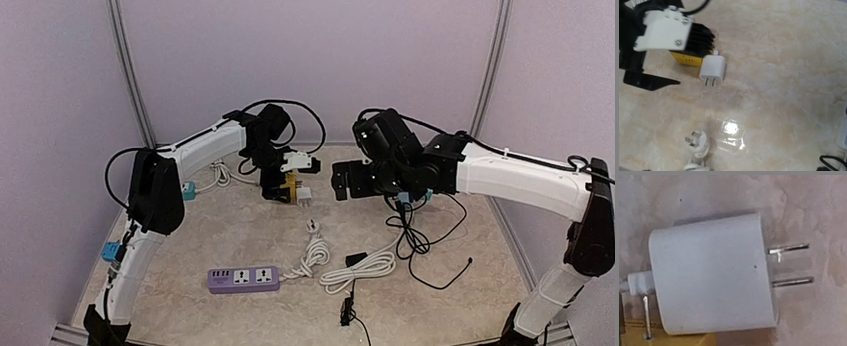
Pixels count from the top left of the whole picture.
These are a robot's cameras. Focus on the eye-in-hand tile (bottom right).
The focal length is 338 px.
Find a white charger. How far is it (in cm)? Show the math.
Position in the image: (712, 271)
Edges: (712, 220), (727, 330)
Size in pixels = √((727 − 712)² + (330 − 220)²) = 111 px
Real size ≈ 4.0 cm
Distance from the camera = focal length × real size / size in pixels = 338 × 4.0 / 111 = 12.2 cm
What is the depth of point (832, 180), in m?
0.128
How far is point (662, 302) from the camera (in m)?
0.124
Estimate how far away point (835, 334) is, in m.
0.134
